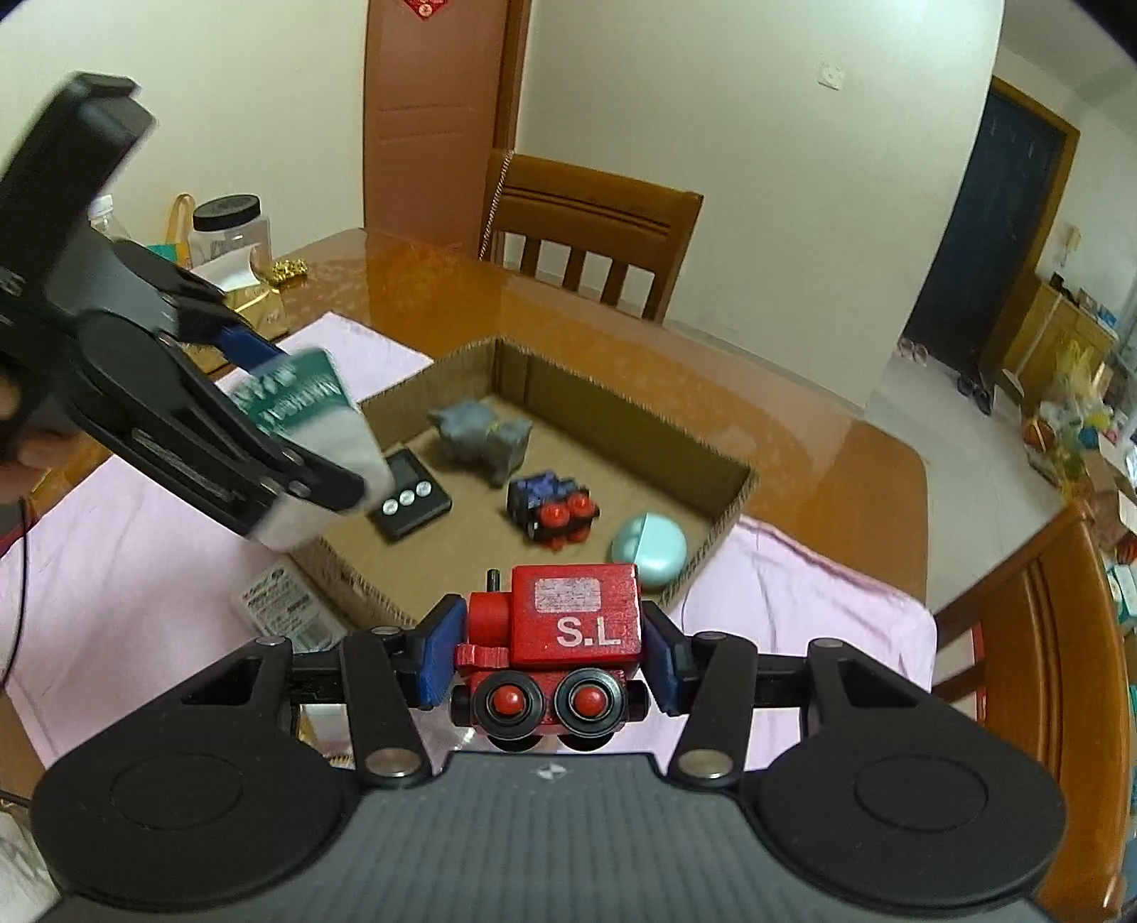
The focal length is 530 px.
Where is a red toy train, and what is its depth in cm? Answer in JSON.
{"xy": [551, 652], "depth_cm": 11.7}
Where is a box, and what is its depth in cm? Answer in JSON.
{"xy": [637, 463], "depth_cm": 43.1}
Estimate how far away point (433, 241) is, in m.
1.966
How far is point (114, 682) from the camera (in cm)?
25.4
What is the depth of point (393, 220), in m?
1.702
